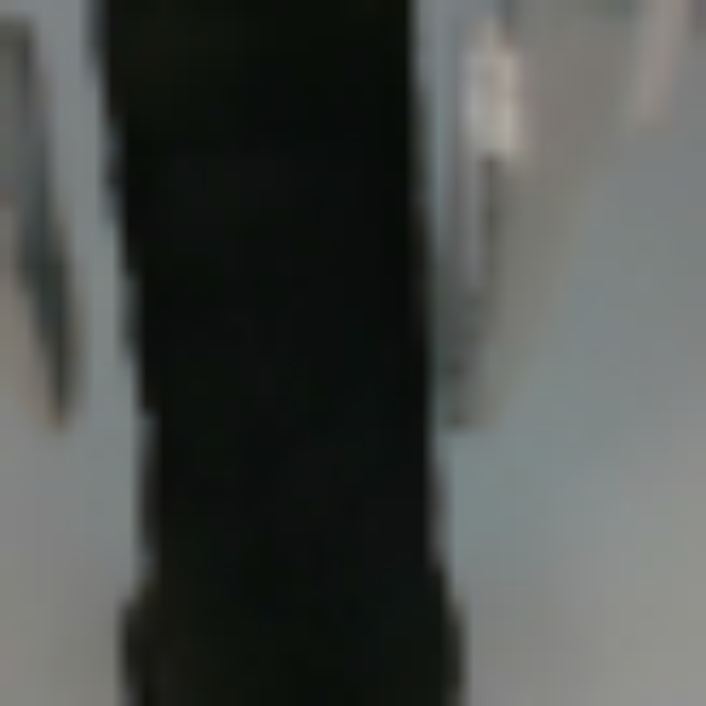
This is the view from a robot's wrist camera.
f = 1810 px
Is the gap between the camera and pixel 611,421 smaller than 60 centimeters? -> yep
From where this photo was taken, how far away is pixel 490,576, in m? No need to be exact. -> The depth is 0.34 meters.
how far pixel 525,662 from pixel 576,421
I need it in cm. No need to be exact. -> Around 5 centimeters, point to point.
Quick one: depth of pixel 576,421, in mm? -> 335 millimeters or so.
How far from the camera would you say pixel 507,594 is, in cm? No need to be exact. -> Roughly 34 centimeters.
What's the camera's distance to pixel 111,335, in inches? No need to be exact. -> I'd estimate 13 inches.
